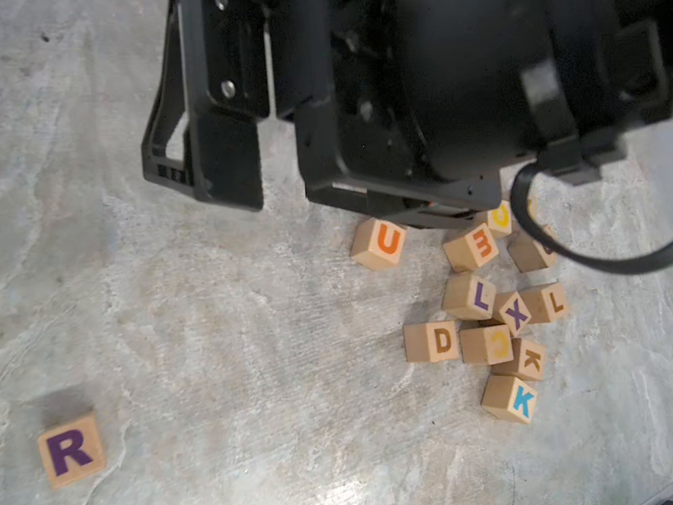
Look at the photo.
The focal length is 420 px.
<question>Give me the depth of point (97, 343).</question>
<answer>Approx. 24.9 centimeters.</answer>
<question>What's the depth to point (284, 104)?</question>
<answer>Approx. 11.4 centimeters.</answer>
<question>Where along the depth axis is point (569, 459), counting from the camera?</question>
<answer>Approx. 43.3 centimeters.</answer>
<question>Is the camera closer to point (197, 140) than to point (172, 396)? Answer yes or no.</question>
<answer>Yes.</answer>
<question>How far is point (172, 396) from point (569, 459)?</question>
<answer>Approx. 39.5 centimeters.</answer>
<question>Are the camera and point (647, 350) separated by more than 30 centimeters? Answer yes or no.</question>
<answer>Yes.</answer>
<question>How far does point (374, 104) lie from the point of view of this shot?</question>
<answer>Approx. 11.6 centimeters.</answer>
